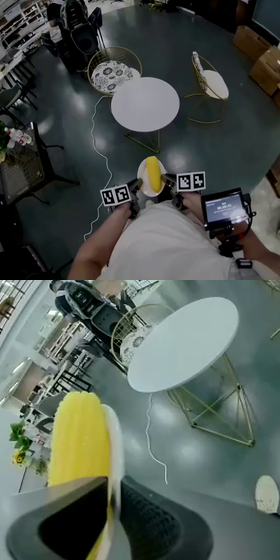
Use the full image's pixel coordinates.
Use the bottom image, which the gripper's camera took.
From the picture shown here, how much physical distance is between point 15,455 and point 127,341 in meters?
1.351

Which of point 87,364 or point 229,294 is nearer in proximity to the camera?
point 229,294

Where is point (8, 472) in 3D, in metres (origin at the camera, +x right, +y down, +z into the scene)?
(-2.167, 0.948, 2.131)

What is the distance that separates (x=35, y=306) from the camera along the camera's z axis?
131.46 inches

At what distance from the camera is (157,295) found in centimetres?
349.5

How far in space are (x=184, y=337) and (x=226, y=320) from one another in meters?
0.165

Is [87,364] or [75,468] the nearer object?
[75,468]

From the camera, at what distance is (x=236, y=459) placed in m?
0.817

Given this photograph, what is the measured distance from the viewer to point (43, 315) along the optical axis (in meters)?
3.644

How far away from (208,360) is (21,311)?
17.717 ft

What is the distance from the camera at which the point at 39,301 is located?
129.94 inches

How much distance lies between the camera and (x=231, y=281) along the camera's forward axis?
5.389ft

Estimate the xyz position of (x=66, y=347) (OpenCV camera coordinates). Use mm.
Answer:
(-2228, -2216, 4272)

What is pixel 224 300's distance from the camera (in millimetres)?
458

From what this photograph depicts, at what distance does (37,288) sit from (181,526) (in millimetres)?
5555

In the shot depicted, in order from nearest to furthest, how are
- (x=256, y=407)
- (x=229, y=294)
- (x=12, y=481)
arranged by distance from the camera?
(x=256, y=407)
(x=229, y=294)
(x=12, y=481)

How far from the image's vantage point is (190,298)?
2215mm

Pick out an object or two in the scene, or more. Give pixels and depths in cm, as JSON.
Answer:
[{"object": "corn", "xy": [77, 436], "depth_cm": 12.3}, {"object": "table", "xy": [186, 343], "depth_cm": 51.1}]
